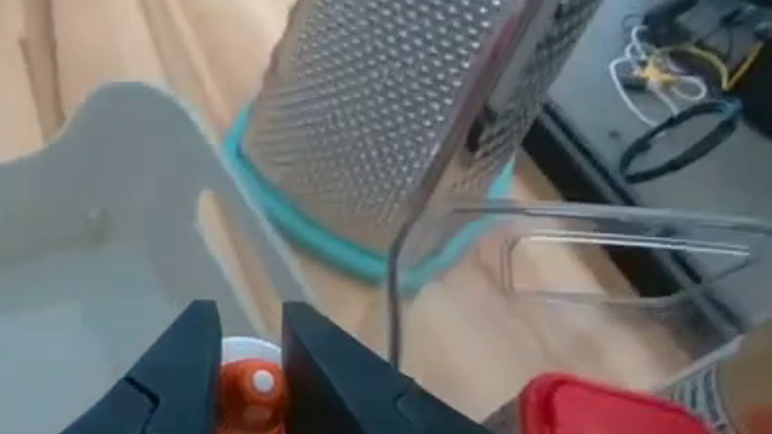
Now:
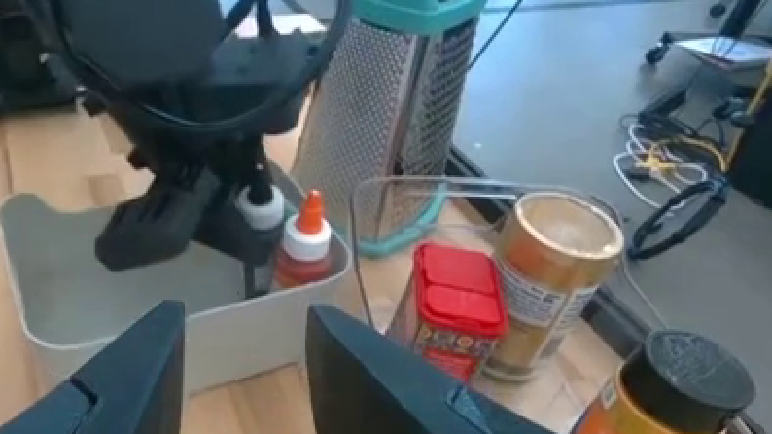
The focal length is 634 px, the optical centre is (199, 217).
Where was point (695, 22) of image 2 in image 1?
out of view
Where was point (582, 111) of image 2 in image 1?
hidden
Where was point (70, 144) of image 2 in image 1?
out of view
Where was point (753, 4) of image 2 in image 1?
out of view
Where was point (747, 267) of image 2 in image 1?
[733, 199]
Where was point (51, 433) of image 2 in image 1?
on the gripper
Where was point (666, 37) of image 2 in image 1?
out of view
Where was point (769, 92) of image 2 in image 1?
out of view
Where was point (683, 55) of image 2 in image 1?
out of view
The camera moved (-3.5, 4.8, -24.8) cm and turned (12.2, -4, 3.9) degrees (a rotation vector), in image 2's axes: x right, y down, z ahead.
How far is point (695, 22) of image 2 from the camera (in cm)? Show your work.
In image 1: out of view, so can't triangulate
Depth ≈ 326.2 cm
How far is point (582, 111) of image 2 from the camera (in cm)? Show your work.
In image 1: hidden, so can't triangulate
Depth ≈ 250.9 cm
